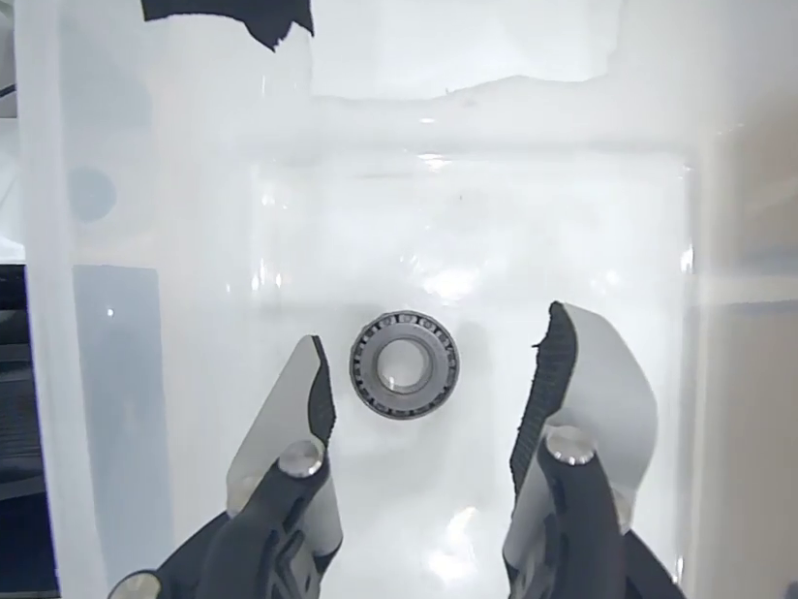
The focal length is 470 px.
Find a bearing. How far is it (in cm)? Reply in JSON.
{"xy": [403, 366], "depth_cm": 16.9}
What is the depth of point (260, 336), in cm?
17.3
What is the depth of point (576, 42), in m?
0.110
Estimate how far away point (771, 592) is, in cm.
14.4
